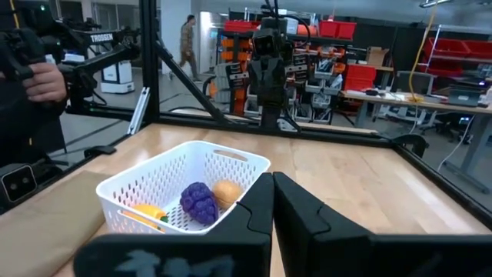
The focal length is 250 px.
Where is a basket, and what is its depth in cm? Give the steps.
Position in the image: (151, 184)
Edge pixels: (108, 228), (261, 157)
Size in pixels = √((261 - 108)² + (228 - 157)²) = 169 px
Real size ≈ 21.7 cm
Distance from the camera = focal length × real size / size in pixels = 250 × 21.7 / 169 = 32.1 cm
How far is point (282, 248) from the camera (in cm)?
8.4
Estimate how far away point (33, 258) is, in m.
0.254
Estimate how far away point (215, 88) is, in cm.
306.5
